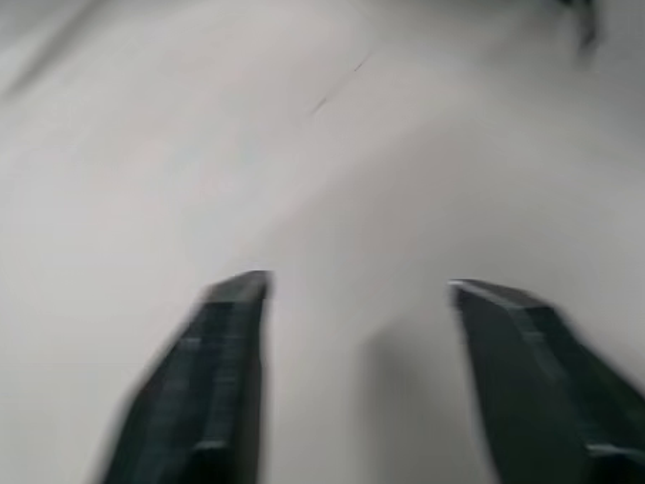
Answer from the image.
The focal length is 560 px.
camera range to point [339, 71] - 7 inches
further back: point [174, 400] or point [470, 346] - point [470, 346]
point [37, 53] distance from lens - 9 inches
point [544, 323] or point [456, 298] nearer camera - point [544, 323]
